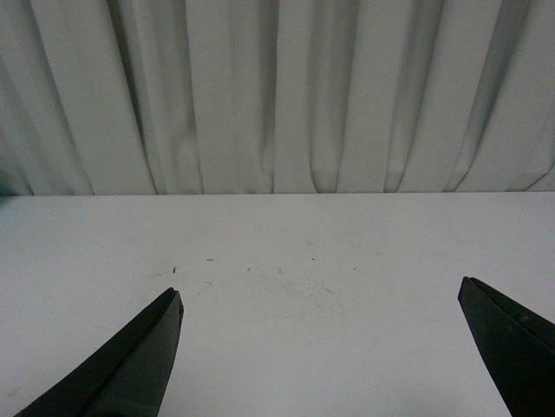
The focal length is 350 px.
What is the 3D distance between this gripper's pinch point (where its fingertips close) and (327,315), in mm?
358

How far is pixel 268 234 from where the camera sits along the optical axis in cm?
61.1

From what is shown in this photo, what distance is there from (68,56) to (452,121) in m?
0.613

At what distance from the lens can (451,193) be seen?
2.359 ft

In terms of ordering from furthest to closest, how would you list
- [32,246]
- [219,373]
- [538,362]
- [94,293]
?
[32,246]
[94,293]
[219,373]
[538,362]

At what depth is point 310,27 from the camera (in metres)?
0.496

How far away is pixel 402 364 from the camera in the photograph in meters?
0.376

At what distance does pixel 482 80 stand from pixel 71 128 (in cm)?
68.1

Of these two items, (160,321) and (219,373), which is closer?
(160,321)

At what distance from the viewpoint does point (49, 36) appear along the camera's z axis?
48.4 cm

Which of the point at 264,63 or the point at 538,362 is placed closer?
the point at 538,362

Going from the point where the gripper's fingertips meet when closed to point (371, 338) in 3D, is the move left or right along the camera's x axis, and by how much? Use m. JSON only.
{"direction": "right", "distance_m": 0.103}

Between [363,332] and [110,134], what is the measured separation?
20.03 inches

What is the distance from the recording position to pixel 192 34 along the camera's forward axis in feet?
1.626

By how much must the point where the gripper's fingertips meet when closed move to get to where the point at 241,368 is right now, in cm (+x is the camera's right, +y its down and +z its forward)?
(-4.7, 14.7, 27.4)

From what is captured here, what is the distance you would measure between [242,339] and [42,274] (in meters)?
0.343

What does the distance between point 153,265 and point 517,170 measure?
2.153 feet

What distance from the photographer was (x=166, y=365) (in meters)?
0.090

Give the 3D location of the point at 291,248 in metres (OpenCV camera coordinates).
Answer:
(0.023, 0.059, 0.567)

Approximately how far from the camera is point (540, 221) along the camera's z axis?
647mm

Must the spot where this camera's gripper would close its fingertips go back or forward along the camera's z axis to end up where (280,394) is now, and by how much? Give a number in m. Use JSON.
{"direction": "forward", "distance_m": 0.248}

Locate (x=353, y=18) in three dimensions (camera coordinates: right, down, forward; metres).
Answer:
(0.109, -0.281, 0.496)

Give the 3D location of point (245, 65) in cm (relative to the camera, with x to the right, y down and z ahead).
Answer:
(-4.9, -22.7, 53.3)

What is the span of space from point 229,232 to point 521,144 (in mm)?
537

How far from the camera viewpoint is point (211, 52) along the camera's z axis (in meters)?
0.515

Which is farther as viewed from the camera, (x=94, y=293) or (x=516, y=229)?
(x=516, y=229)

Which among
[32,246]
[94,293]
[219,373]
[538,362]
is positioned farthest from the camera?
[32,246]
